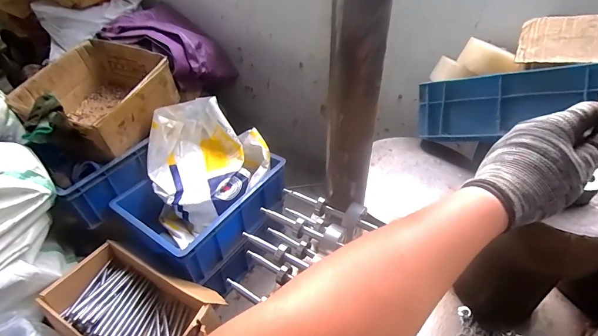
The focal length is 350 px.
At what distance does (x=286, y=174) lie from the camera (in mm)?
1549

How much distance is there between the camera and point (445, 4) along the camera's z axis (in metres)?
0.845

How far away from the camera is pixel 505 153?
337mm

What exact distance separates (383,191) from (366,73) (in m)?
0.310

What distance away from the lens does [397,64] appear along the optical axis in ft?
3.232

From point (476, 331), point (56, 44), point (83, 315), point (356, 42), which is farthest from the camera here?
point (56, 44)

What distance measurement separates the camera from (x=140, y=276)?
34.34 inches

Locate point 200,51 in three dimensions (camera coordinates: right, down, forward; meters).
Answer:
(-0.315, -0.373, 1.107)

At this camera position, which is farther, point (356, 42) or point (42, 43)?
point (42, 43)

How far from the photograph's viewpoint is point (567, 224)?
1.101ft

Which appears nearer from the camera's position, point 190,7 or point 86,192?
point 86,192

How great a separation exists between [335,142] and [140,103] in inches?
24.94

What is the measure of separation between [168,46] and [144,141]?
303 mm

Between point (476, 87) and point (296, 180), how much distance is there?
0.980 m

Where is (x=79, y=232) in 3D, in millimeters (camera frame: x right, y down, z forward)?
(-611, 179, 961)

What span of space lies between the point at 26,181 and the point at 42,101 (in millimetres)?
183

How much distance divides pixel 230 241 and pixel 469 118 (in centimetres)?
63.0

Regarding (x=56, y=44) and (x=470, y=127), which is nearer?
(x=470, y=127)

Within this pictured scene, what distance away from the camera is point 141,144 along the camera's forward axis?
0.917 metres

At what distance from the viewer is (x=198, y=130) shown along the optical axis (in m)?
1.031

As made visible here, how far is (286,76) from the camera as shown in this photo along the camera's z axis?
1269 millimetres

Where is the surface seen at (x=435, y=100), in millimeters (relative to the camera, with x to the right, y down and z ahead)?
(277, -138, 702)

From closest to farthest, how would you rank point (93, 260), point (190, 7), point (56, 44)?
point (93, 260)
point (56, 44)
point (190, 7)
